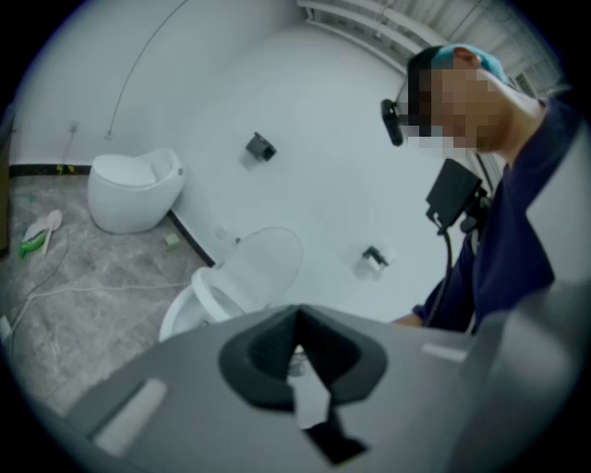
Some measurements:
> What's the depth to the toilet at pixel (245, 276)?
About 68.9 centimetres
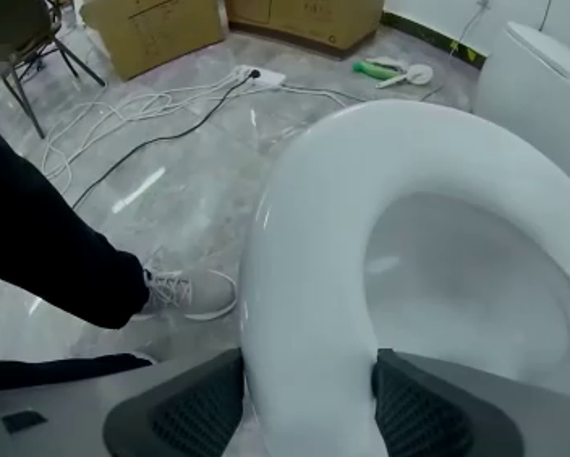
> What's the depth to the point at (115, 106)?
About 92.9 centimetres
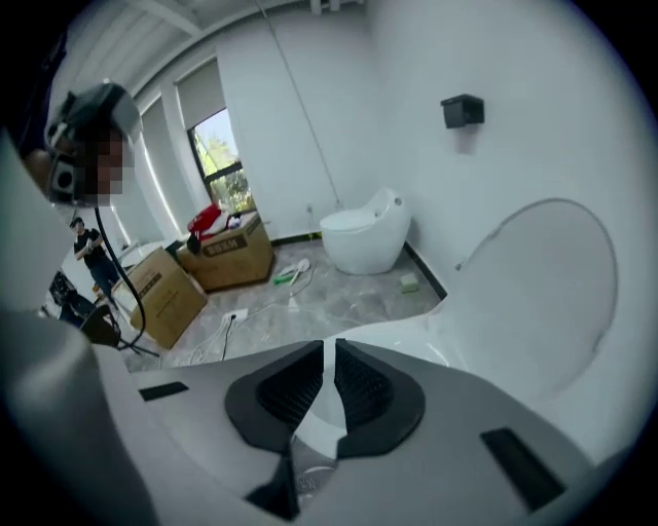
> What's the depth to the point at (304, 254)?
About 163.8 centimetres
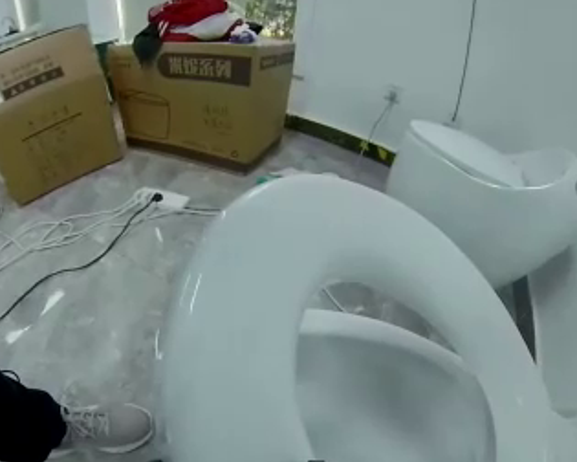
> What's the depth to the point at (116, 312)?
About 68.5 centimetres
